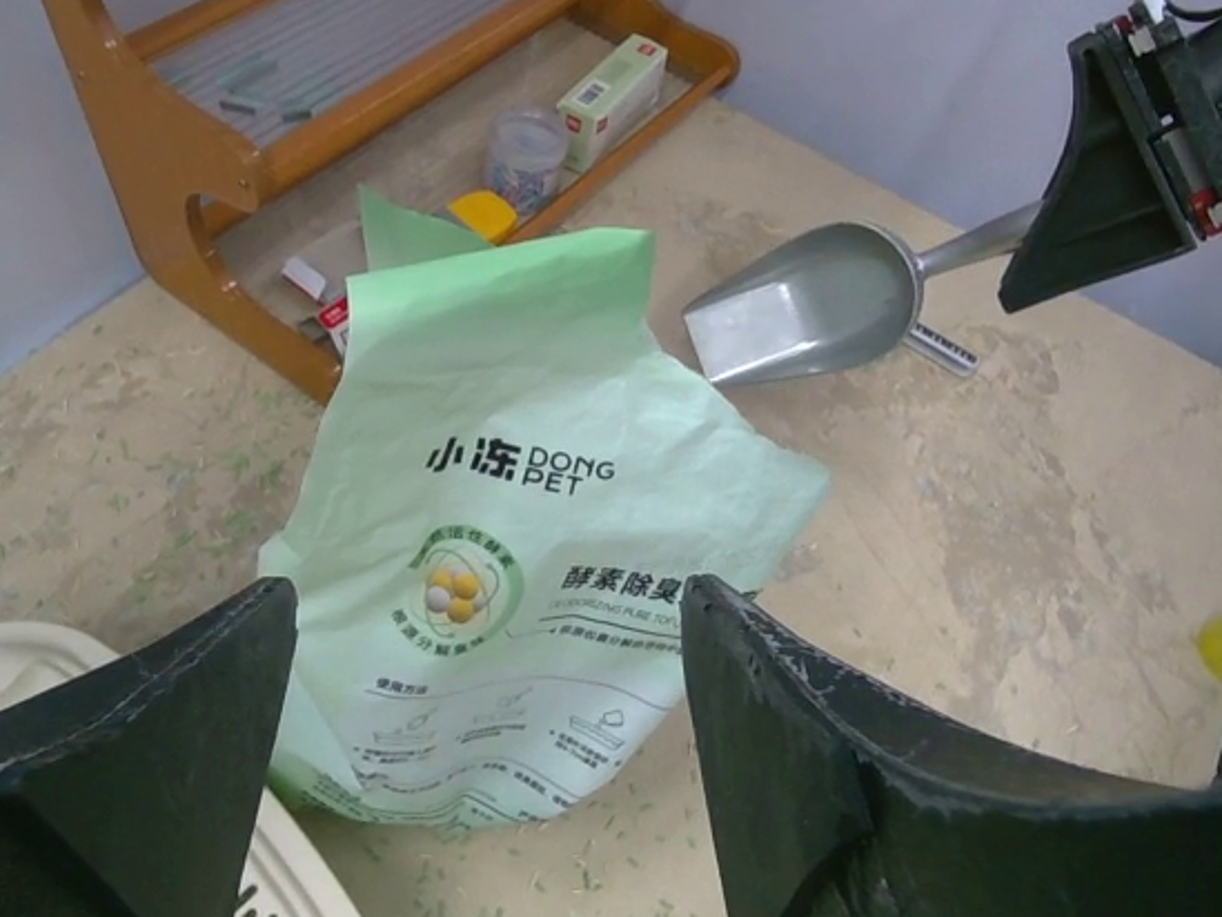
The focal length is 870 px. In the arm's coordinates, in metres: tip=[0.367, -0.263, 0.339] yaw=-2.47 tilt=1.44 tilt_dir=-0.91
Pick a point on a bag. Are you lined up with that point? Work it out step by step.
Bag: pixel (526, 477)
Spot straight below the gripper: (468, 887)
Error right in the image ≈ 0.014 m
Error up in the image ≈ 0.093 m
Image right, in the arm's axes = (cos(yaw), sin(yaw)) = (cos(-2.47), sin(-2.47)) = (-0.783, -0.622)
Image up, in the arm's axes = (-sin(yaw), cos(yaw)) = (0.622, -0.783)
Move = error right · image right + error up · image up = 0.014 · (-0.783, -0.622) + 0.093 · (0.622, -0.783) = (0.047, -0.082) m
Target = tip + move = (0.367, -0.263) + (0.047, -0.082) = (0.414, -0.345) m
Distance to move = √(0.047² + (-0.082)²) = 0.095 m
Lined up (within 0.02 m)? 0.095 ≥ 0.02, so no
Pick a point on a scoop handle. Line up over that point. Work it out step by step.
Scoop handle: pixel (1000, 237)
Spot straight below the gripper: (468, 887)
Error right in the image ≈ 0.254 m
Error up in the image ≈ 0.267 m
Image right, in the arm's axes = (cos(yaw), sin(yaw)) = (cos(-2.47), sin(-2.47)) = (-0.783, -0.622)
Image up, in the arm's axes = (-sin(yaw), cos(yaw)) = (0.622, -0.783)
Move = error right · image right + error up · image up = 0.254 · (-0.783, -0.622) + 0.267 · (0.622, -0.783) = (-0.033, -0.367) m
Target = tip + move = (0.367, -0.263) + (-0.033, -0.367) = (0.334, -0.630) m
Distance to move = √((-0.033)² + (-0.367)²) = 0.368 m
Lined up before the move (within 0.02 m)? 0.368 ≥ 0.02, so no
